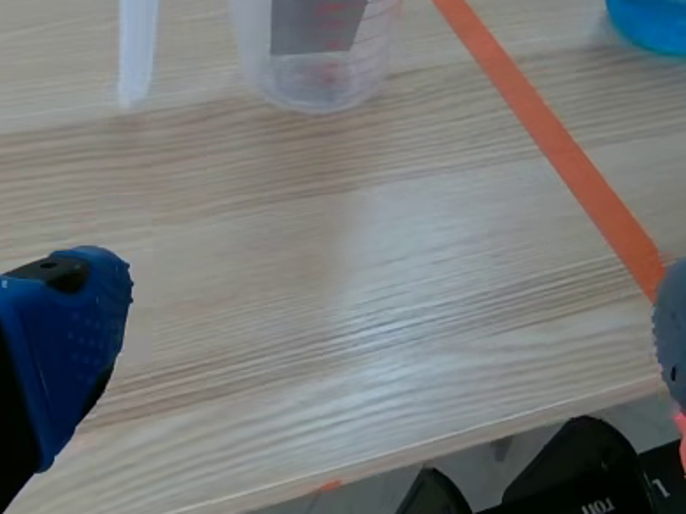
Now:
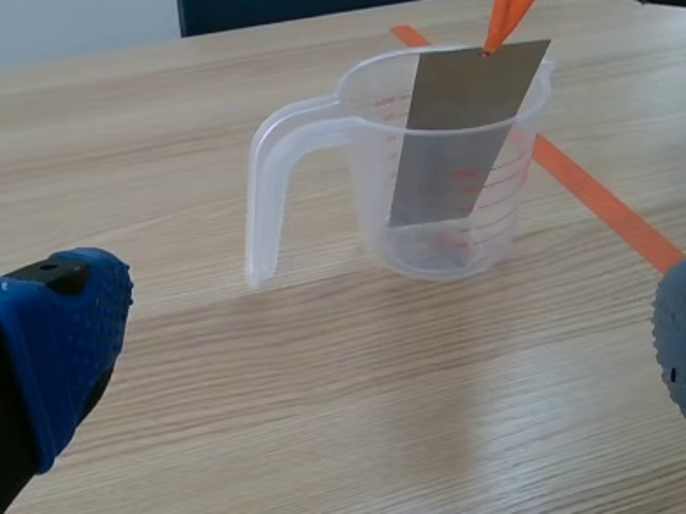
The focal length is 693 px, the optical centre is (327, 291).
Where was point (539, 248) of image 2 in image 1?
[414, 87]
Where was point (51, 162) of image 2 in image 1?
out of view
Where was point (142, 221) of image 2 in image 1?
[18, 30]
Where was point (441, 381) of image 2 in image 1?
[301, 209]
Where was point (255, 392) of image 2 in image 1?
[123, 210]
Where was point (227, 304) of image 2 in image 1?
[102, 123]
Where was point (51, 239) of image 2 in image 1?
out of view
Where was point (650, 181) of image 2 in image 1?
[532, 28]
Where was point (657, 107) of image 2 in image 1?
out of view
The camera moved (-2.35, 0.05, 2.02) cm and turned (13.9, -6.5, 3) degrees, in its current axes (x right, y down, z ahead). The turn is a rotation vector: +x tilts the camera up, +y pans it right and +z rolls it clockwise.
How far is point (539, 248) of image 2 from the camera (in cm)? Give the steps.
In image 1: (414, 87)
Lens distortion: small
With the camera's turn undone = (414, 87) rotated by (-13.9, 6.5, -3) degrees = (484, 252)
Disparity in x = 484 - 539 = -55 px
Pixels from centre = 484 - 327 = 157 px
Depth = (focal length * move right - pixels from centre * move ahead) / disparity = (693 * (-2.35) - 157 * 2.02) / (-55) = (-1628.55 - 317.14) / (-55) = -1945.69 / (-55) = 35.4 cm
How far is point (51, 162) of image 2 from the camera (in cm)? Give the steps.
In image 1: out of view, so can't triangulate
Depth by eye ≈ 46.2 cm
